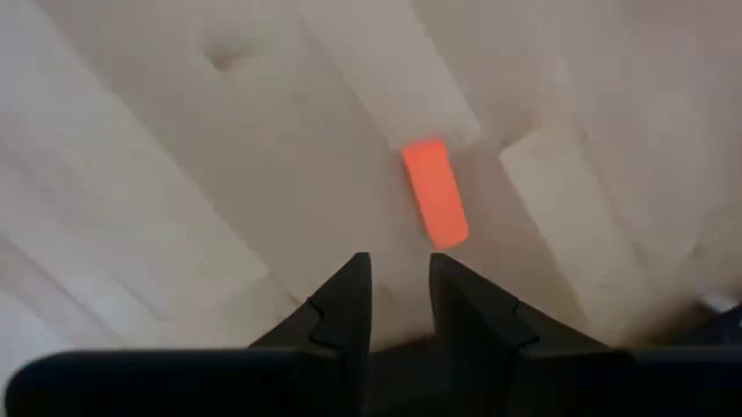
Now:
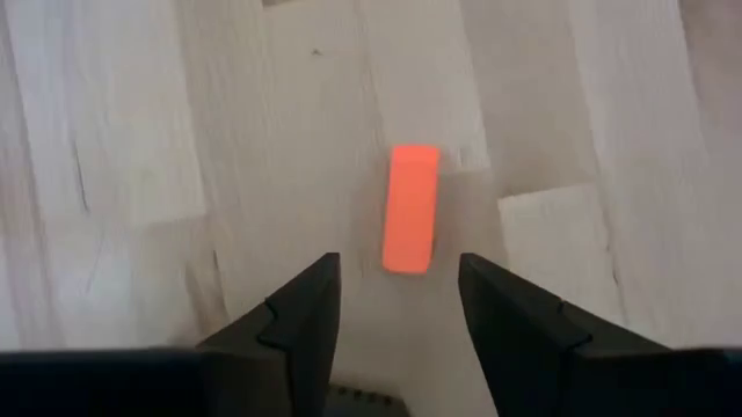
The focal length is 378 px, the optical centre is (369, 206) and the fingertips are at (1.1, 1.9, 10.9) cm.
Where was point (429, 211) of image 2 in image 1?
[455, 192]
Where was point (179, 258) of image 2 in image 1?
[264, 314]
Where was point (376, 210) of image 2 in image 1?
[408, 204]
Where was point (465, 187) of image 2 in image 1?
[470, 157]
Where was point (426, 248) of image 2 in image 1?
[462, 219]
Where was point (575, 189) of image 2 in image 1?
[553, 123]
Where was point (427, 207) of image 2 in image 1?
[452, 191]
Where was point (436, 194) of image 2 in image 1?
[453, 174]
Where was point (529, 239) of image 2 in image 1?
[530, 174]
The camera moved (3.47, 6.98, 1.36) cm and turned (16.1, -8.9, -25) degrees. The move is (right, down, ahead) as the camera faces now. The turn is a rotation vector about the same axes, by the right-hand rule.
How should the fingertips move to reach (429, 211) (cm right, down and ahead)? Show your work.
Same point in image 1: (455, 192)
Lens distortion: small
Without the rotation = (455, 192) rotated by (-16.1, 8.9, 25) degrees = (497, 355)
Disparity in y = 355 - 211 = 144 px
Pixels from centre = 355 - 206 = 149 px
Depth = (focal length × move down - pixels from centre × move ahead) / disparity = (378 × 6.98 - 149 × 1.36) / 144 = (2638.44 - 202.64) / 144 = 2435.8 / 144 = 16.9 cm
Right of the camera = (x - centre x) × depth / focal length = (429 - 369) × 16.9 / 378 = 2.7 cm
Down from the camera = (y - centre y) × depth / focal length = (211 - 206) × 16.9 / 378 = 0.2 cm
Offset = (right, down, depth) - fingertips = (2.7, 0.2, 16.9) - (1.1, 1.9, 10.9) = (1.6, -1.7, 6.0) cm
If I closed now, would that point be between the fingertips? no
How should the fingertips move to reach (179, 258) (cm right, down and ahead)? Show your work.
Same point in image 1: (264, 314)
Lens distortion: small
Without the rotation = (264, 314) rotated by (-16.1, 8.9, 25) degrees = (254, 383)
Disparity in y = 383 - 258 = 125 px
Pixels from centre = 383 - 206 = 177 px
Depth = (focal length × move down - pixels from centre × move ahead) / disparity = (378 × 6.98 - 177 × 1.36) / 125 = (2638.44 - 240.72) / 125 = 2397.72 / 125 = 19.2 cm
Right of the camera = (x - centre x) × depth / focal length = (179 - 369) × 19.2 / 378 = -9.7 cm
Down from the camera = (y - centre y) × depth / focal length = (258 - 206) × 19.2 / 378 = 2.6 cm
Offset = (right, down, depth) - fingertips = (-9.7, 2.6, 19.2) - (1.1, 1.9, 10.9) = (-10.8, 0.7, 8.3) cm
If I closed now, would that point be between the fingertips? no
